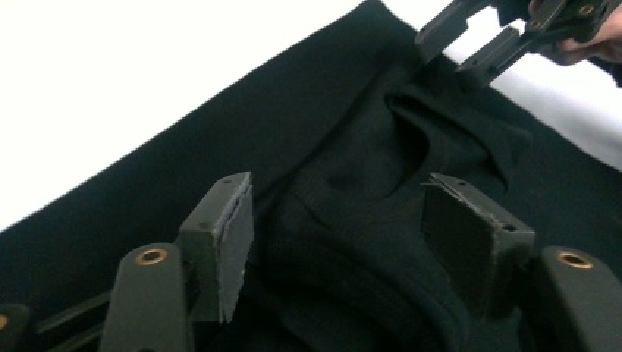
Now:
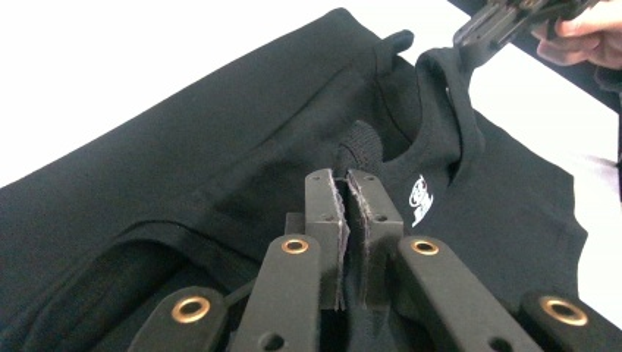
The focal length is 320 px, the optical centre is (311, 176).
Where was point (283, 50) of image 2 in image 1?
[320, 46]
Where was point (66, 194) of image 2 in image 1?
[101, 224]
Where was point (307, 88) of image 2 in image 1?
[350, 89]
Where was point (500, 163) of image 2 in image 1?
[557, 166]
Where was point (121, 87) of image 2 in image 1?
[150, 93]
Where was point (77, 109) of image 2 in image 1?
[104, 120]
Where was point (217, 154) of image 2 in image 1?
[264, 168]
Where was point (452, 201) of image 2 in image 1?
[516, 212]
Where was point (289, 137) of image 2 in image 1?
[339, 145]
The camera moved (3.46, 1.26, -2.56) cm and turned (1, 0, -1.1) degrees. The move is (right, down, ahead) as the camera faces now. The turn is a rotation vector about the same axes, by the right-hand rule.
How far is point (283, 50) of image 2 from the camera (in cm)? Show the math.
Match in image 1: (320, 46)
Lens distortion: small
With the camera's turn undone = (320, 46) rotated by (-1, 0, 1.1) degrees = (322, 53)
Disparity in x = 322 - 283 = 39 px
Pixels from centre = 322 - 311 = 11 px
Depth = (focal length × move right - pixels from centre × move ahead) / disparity = (320 × 3.46 - 11 × (-2.56)) / 39 = (1107.2 - (-28.16)) / 39 = 1135.36 / 39 = 29.1 cm
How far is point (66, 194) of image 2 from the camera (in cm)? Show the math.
Match in image 1: (101, 224)
Lens distortion: small
With the camera's turn undone = (101, 224) rotated by (-1, 0, 1.1) degrees = (100, 226)
Disparity in x = 100 - 66 = 34 px
Pixels from centre = 100 - 311 = -211 px
Depth = (focal length × move right - pixels from centre × move ahead) / disparity = (320 × 3.46 - (-211) × (-2.56)) / 34 = (1107.2 - 540.16) / 34 = 567.04 / 34 = 16.7 cm
